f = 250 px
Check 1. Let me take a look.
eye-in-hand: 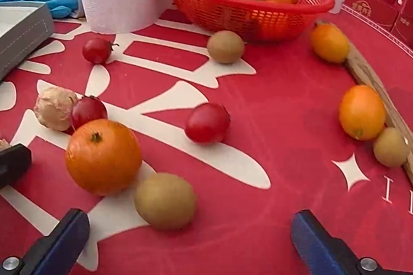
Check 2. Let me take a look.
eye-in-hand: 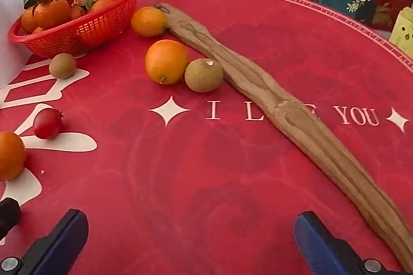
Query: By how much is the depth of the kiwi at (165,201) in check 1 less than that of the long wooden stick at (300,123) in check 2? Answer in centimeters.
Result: 5.3
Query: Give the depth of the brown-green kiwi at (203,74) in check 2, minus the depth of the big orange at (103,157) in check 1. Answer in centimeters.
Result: 6.7
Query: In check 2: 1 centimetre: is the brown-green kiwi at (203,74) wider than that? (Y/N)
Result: Y
